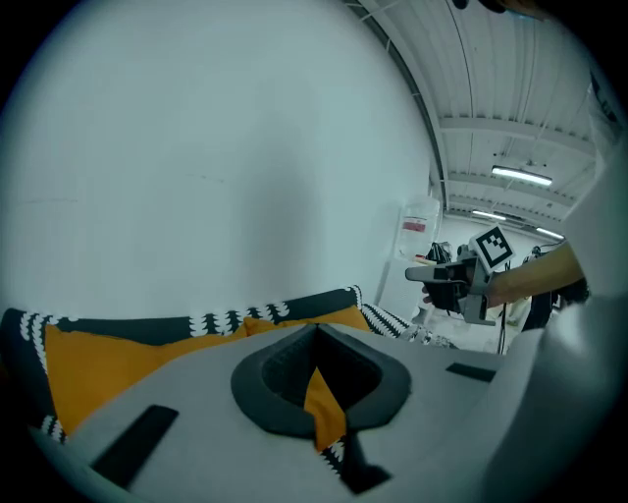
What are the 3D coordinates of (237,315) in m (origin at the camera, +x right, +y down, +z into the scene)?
(-0.239, 0.203, 0.397)

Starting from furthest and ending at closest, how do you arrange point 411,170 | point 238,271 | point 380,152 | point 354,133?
1. point 411,170
2. point 380,152
3. point 354,133
4. point 238,271

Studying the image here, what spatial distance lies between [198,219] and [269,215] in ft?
0.656

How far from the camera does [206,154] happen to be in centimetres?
28.3

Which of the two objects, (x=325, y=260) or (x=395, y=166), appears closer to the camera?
(x=325, y=260)

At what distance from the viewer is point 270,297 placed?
0.499m

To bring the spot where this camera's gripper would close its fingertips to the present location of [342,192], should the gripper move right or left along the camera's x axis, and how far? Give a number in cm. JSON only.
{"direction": "right", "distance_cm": 11.0}

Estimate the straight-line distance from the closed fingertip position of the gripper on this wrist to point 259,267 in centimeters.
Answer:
39.3

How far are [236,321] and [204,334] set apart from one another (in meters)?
0.099

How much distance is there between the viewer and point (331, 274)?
69.9cm

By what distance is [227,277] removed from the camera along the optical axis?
1.276 ft

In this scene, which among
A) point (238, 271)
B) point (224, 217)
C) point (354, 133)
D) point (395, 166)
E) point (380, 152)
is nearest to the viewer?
point (224, 217)

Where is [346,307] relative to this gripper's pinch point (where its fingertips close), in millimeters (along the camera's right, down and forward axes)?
(141, 238, 587)

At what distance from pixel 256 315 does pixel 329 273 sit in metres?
0.371

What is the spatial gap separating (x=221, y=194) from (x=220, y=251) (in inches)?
6.13

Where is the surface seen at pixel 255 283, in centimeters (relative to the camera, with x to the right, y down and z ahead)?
(-19.8, 11.2, 45.4)

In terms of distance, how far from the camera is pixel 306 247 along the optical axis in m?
0.564

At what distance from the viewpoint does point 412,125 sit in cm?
116.2

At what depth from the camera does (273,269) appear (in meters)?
0.487

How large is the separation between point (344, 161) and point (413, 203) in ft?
2.403

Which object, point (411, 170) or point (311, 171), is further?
point (411, 170)

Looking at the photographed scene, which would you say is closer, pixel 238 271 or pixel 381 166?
pixel 238 271

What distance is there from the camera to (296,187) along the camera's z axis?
48.1 cm

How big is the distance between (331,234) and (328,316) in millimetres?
356

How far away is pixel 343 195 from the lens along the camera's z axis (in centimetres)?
64.5

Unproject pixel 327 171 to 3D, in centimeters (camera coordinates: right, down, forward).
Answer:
(4.2, -31.1, 55.2)

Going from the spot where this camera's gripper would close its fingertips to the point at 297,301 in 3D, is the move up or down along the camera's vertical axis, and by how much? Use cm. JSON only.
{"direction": "down", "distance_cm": 15.2}
